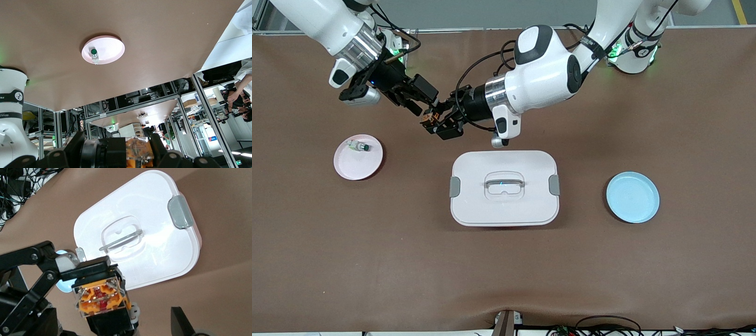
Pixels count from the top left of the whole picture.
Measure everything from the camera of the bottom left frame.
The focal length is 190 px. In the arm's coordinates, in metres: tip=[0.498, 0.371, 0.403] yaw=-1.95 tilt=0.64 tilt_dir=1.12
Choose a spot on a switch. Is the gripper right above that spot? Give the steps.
Switch: at (102, 295)
Going straight down, the gripper lands at: (124, 305)
Gap right in the picture ~ -0.017 m
Gap up in the picture ~ 0.009 m
Picture right, in the arm's axes = (cos(yaw), sin(yaw)) = (cos(-1.95), sin(-1.95)) = (-0.370, -0.929)
Picture up, in the arm's axes = (-sin(yaw), cos(yaw)) = (0.929, -0.370)
Move = gap right * picture right + gap up * picture up = -0.017 * (-0.370, -0.929) + 0.009 * (0.929, -0.370) = (0.015, 0.012) m
Target = tip + move = (0.498, 0.371) + (0.015, 0.012) = (0.513, 0.383) m
Length of the move = sqrt(0.015**2 + 0.012**2) = 0.019 m
Lined up (within 0.02 m)? 0.019 < 0.02, so yes
